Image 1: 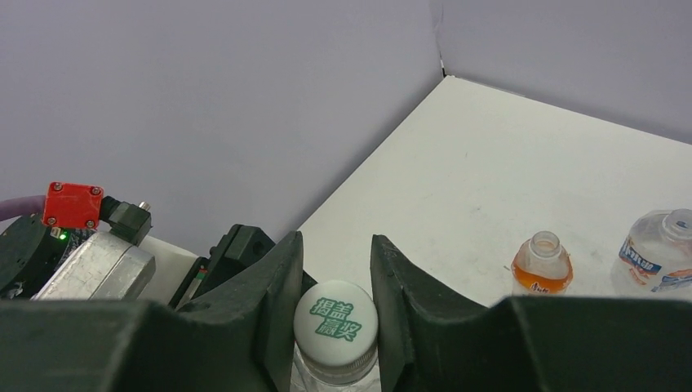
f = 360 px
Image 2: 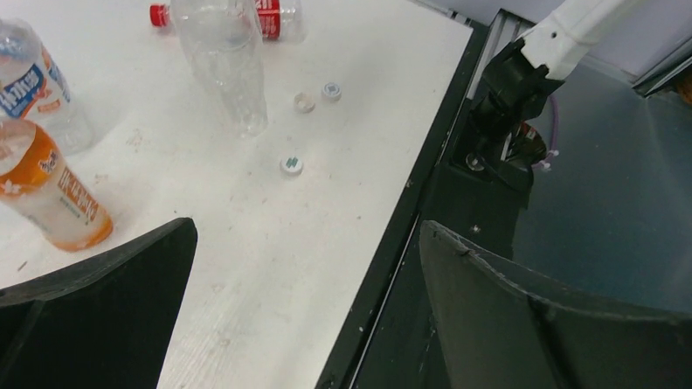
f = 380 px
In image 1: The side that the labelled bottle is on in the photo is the right.
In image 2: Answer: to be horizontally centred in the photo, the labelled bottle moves right.
